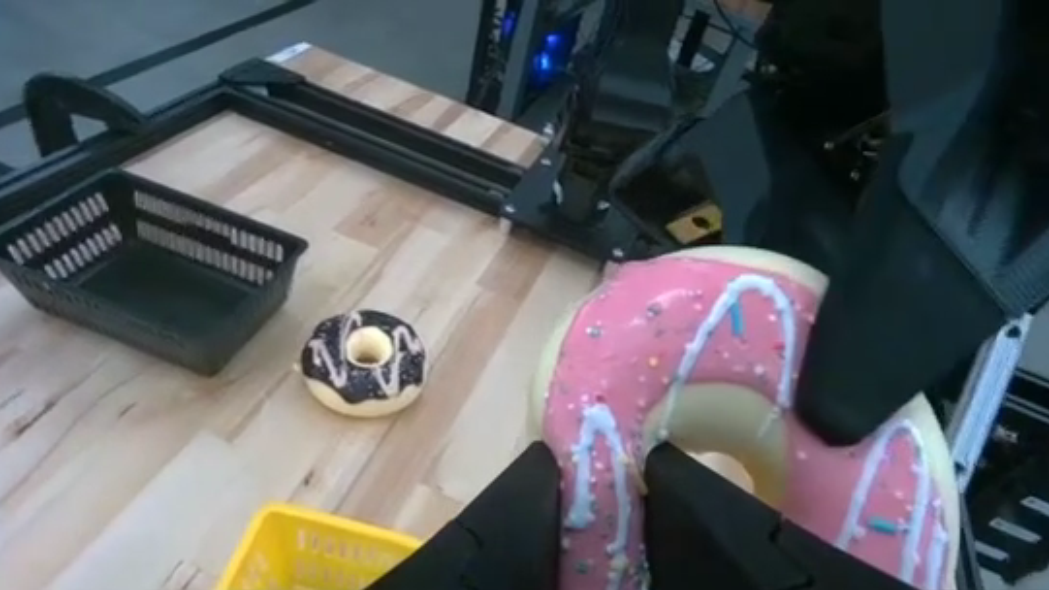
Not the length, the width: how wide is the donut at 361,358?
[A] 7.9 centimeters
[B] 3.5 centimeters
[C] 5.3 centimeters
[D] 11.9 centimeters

A

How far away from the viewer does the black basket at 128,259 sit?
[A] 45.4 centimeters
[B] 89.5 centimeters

A

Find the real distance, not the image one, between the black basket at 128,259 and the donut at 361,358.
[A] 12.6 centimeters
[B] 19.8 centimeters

B

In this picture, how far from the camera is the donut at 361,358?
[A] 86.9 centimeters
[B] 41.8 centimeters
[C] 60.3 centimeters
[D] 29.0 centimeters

B

